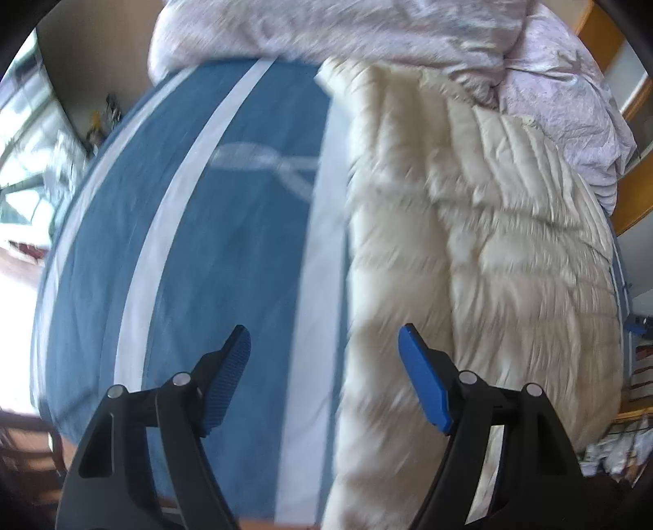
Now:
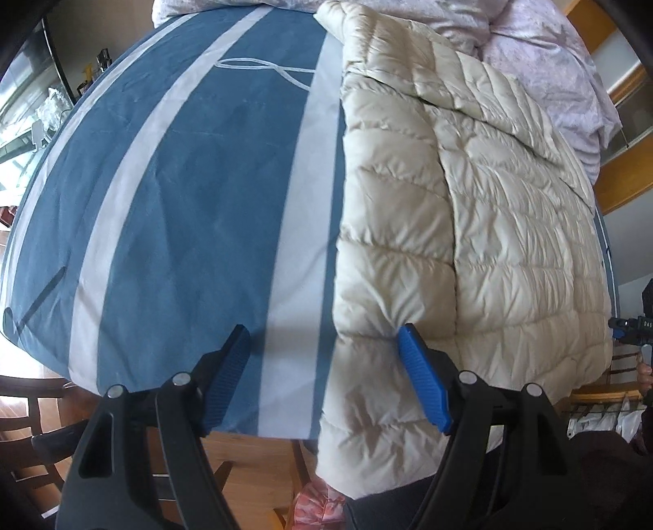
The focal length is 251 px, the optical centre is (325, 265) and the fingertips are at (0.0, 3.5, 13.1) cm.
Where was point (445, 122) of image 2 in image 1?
[461, 229]
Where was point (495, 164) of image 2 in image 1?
[511, 268]
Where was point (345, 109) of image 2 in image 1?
[351, 234]
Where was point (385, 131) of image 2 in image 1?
[393, 269]
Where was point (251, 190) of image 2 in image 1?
[258, 343]
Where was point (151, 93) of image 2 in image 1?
[147, 197]
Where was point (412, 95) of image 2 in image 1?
[425, 201]
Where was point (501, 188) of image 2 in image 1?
[513, 302]
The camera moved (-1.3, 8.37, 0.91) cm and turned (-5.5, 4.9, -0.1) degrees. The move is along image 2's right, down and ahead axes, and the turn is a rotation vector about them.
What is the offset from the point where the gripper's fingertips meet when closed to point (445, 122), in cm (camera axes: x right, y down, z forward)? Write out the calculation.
Match in image 1: (461, 229)
Lens distortion: too large to triangulate
Depth by eye ≈ 19.0 cm
Right of the camera ≈ 11.5 cm
Down from the camera ≈ -13.6 cm
From the fingertips = (right, down, depth) − fingertips = (11.5, -13.6, 19.0) − (0.0, 3.5, 13.1) = (11.5, -17.1, 5.9) cm
If I closed now, would that point be between the fingertips? no
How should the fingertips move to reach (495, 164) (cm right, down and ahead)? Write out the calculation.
Match in image 1: (511, 268)
Lens distortion: too large to triangulate
Depth by eye ≈ 19.0 cm
Right of the camera ≈ 16.8 cm
Down from the camera ≈ -10.0 cm
From the fingertips = (right, down, depth) − fingertips = (16.8, -10.0, 19.0) − (0.0, 3.5, 13.1) = (16.8, -13.5, 5.9) cm
If I closed now, would that point be between the fingertips? no
